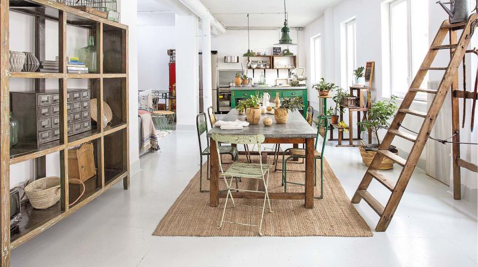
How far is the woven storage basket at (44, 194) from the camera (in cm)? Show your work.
Edge pixels: (24, 190), (60, 190)
Real span ≈ 33.7 cm
Apparent span = 60 - 24 = 36 px
Focal length ≈ 400 px
Depth = focal length * real span / apparent span = 400 * 33.7 / 36 = 374.4 cm
